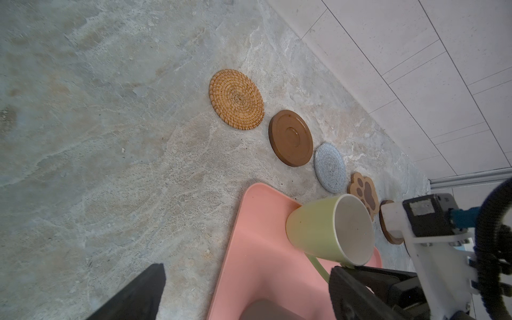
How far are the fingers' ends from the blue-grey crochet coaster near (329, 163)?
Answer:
36.6 centimeters.
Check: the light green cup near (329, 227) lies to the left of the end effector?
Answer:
nope
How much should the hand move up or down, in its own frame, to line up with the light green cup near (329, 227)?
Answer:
The gripper should go 8.3 centimeters down.
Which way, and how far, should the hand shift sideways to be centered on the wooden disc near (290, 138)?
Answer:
My estimate is 9.0 centimeters right.
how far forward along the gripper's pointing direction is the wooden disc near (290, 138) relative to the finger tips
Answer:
Close to 28.2 centimeters.
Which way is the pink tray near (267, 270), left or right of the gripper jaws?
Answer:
From what I can see, right.
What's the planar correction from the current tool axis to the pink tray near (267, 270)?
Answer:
You'd move 3.3 centimeters right and 16.0 centimeters down.
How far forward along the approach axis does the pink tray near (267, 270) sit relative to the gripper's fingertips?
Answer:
Close to 11.7 centimeters.
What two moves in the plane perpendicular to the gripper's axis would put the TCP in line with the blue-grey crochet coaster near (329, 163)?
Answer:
Shift 19.0 centimeters right and 8.1 centimeters down.
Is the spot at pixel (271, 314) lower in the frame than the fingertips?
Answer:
Yep.
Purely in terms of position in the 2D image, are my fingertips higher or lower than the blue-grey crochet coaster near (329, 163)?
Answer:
In the 2D image, the fingertips appear lower than the blue-grey crochet coaster near (329, 163).
